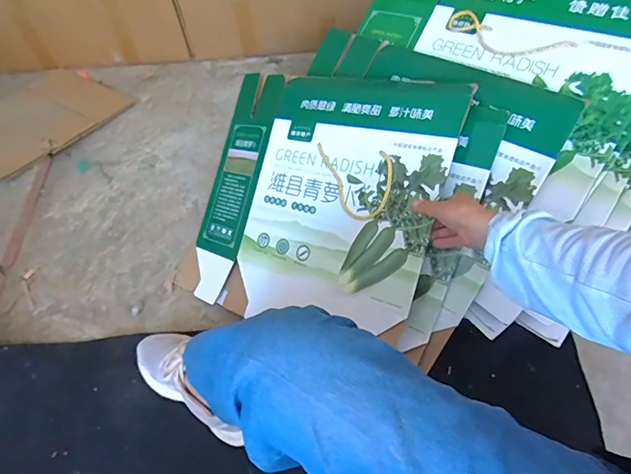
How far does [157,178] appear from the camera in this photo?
1.00m

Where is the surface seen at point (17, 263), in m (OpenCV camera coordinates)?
(-0.603, 0.053, 0.890)

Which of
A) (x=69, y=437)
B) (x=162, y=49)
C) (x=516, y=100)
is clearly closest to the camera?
(x=516, y=100)

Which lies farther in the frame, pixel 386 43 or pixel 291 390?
pixel 386 43

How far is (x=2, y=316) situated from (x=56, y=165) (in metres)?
0.38

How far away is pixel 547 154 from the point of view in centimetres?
62.0

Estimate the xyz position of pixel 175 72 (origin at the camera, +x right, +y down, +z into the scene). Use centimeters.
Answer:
(-38.2, -44.9, 119.9)

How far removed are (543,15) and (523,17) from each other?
0.094ft

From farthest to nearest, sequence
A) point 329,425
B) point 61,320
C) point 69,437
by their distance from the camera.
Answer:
point 61,320 → point 69,437 → point 329,425

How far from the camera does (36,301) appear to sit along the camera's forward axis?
850mm

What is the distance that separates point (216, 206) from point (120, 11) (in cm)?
61.2

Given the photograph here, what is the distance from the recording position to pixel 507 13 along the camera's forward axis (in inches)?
27.25

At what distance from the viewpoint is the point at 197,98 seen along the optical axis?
112.7 centimetres

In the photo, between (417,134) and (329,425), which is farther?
(417,134)

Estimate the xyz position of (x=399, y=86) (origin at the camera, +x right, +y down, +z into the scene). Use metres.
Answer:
(0.136, -0.243, 0.711)

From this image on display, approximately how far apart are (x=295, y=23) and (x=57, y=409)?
99.3 centimetres

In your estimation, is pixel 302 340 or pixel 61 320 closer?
pixel 302 340

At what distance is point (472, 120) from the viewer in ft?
2.17

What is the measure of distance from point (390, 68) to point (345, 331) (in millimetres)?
552

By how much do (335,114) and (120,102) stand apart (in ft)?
2.18

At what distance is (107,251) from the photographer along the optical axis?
2.971 ft

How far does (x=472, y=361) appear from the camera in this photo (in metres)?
0.73

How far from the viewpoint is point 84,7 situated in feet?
3.54
